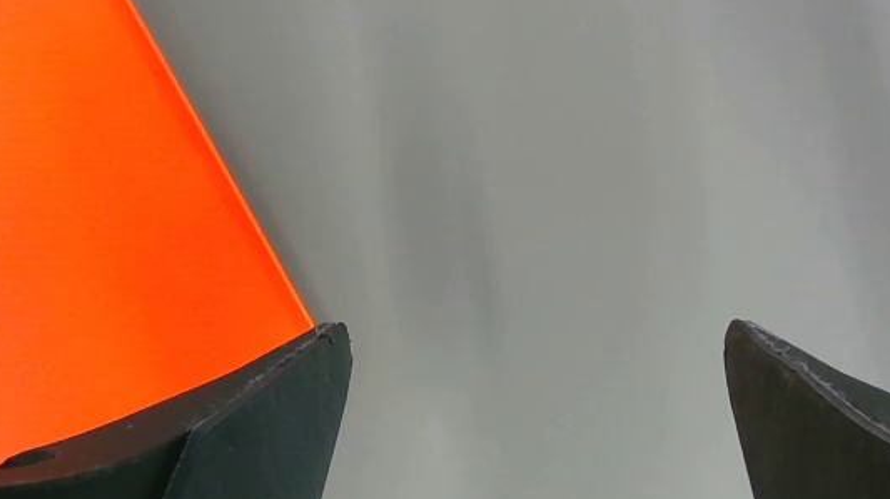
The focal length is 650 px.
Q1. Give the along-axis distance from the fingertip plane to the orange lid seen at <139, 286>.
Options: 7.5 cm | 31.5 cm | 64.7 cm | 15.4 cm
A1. 7.5 cm

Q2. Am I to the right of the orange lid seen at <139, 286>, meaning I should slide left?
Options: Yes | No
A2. Yes

